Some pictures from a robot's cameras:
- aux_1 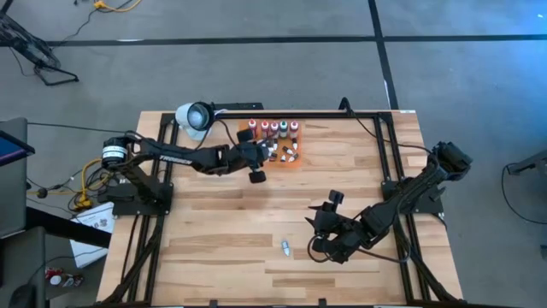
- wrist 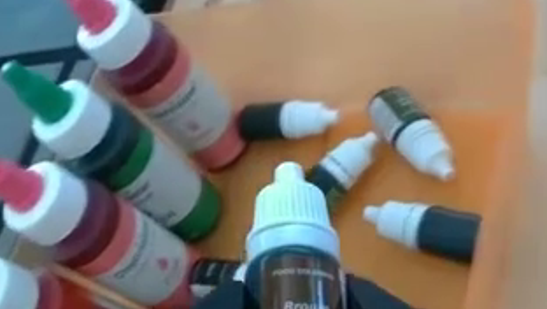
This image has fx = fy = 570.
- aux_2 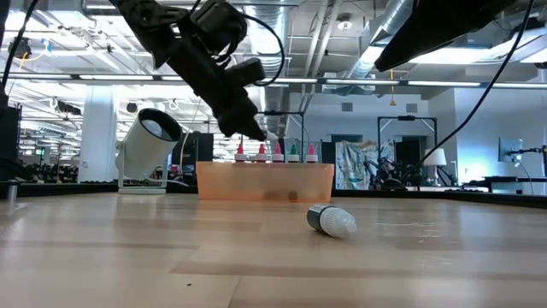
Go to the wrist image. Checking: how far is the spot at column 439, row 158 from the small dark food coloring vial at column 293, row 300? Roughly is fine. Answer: 15 cm
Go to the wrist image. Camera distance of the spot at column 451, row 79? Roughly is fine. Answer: 25 cm
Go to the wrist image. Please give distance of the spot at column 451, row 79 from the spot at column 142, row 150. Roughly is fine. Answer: 13 cm
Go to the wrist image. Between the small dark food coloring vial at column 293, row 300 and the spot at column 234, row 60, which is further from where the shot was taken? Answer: The spot at column 234, row 60
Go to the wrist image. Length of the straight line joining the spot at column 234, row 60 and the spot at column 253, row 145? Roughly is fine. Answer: 4 cm
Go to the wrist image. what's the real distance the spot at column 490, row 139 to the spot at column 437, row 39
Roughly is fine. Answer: 5 cm
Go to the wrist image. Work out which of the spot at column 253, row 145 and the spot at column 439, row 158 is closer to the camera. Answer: The spot at column 439, row 158
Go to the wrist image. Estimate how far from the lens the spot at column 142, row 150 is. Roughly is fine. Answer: 23 cm
